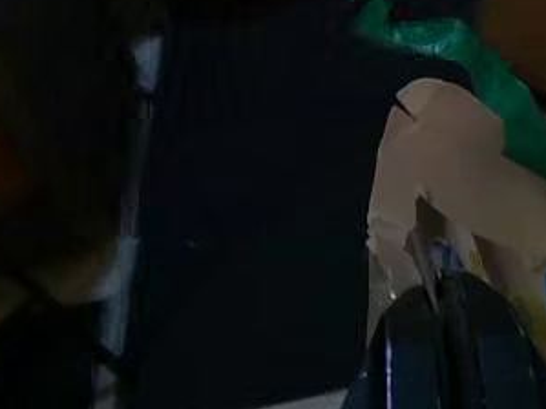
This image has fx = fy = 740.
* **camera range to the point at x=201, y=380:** 997 millimetres
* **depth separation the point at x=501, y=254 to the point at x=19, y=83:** 927 millimetres
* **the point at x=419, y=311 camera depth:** 93 millimetres
